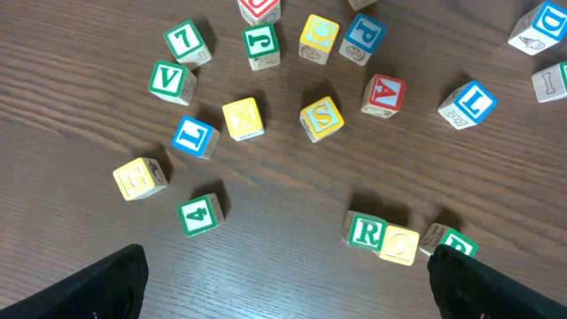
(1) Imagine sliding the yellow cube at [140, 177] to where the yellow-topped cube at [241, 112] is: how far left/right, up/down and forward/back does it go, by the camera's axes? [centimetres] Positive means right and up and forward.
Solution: [9.0, 5.9, 0.2]
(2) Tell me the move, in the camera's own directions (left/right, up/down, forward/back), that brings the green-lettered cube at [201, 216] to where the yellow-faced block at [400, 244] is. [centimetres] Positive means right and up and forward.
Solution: [17.5, -2.3, -0.4]
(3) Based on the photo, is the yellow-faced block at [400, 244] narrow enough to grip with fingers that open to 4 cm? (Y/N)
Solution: Y
